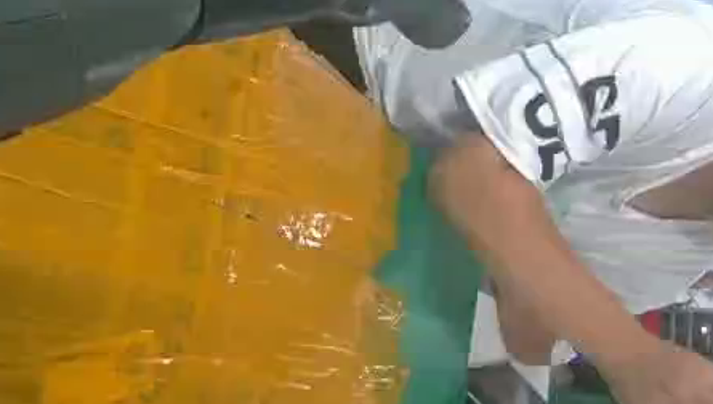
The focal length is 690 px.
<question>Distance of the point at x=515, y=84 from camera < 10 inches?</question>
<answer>no</answer>
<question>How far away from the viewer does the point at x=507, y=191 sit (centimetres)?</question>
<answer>roughly 67 centimetres</answer>
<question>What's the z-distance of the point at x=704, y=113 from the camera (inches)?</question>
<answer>roughly 29 inches</answer>
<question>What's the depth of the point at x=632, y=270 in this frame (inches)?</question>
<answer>roughly 36 inches</answer>
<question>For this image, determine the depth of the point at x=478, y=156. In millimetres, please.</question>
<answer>roughly 681 millimetres</answer>
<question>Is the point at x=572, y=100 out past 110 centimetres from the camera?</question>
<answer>no</answer>
